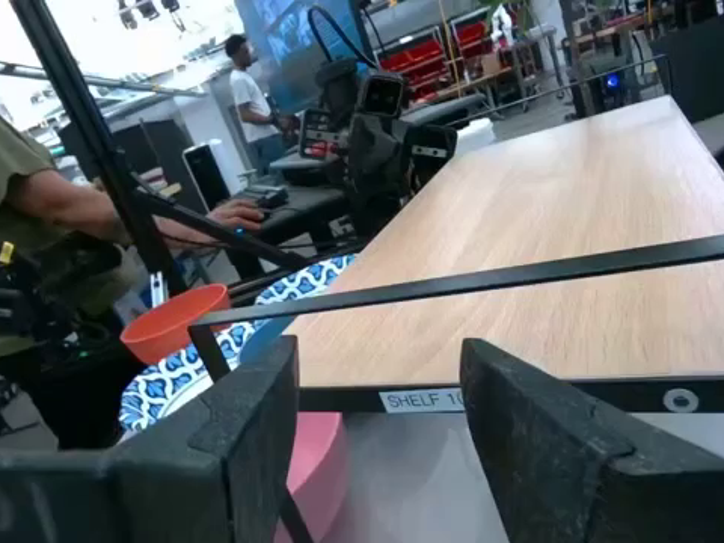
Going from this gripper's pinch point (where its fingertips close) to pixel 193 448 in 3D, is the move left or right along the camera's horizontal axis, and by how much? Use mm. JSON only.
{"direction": "left", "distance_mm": 26}

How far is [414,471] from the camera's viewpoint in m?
0.375

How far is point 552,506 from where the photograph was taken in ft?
0.231

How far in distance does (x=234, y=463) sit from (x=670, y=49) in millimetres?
4609

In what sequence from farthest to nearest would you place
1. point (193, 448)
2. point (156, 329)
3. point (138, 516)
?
point (156, 329), point (193, 448), point (138, 516)

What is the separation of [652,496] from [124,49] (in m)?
5.157

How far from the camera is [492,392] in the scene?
0.088 metres

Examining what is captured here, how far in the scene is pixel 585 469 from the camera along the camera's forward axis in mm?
62

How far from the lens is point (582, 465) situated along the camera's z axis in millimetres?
63

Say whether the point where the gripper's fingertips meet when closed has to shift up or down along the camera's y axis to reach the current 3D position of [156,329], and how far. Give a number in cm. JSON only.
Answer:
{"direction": "down", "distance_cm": 6.4}

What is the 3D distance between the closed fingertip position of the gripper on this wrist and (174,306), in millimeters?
664

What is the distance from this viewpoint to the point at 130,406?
48.2 cm

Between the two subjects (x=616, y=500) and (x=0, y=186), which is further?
(x=0, y=186)

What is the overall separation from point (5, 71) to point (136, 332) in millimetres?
4344

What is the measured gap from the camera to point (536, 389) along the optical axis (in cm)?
7.9

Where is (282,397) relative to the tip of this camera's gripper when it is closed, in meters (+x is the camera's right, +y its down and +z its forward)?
(-0.020, 0.003, -0.021)

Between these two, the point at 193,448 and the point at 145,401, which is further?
the point at 145,401

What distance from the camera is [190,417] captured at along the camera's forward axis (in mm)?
69

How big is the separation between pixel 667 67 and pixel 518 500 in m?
4.567

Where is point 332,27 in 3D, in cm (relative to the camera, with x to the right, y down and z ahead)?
(-6.9, -55.9, 112.4)

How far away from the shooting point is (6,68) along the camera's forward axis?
3.772 meters

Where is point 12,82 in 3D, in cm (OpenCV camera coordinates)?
(-282.7, -153.2, 380.3)

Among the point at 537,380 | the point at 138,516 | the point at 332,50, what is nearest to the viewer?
the point at 138,516

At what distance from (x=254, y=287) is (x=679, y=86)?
411.7 cm

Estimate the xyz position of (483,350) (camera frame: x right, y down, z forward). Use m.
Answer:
(0.024, 0.016, 0.098)

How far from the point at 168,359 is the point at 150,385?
0.034 metres

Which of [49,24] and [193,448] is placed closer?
[193,448]
